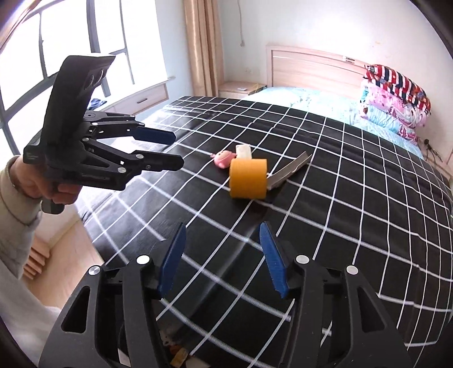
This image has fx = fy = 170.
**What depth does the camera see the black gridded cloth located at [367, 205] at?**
~0.178 meters.

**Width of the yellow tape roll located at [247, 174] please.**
~0.039 meters.

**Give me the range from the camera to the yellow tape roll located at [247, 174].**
~0.186 meters.

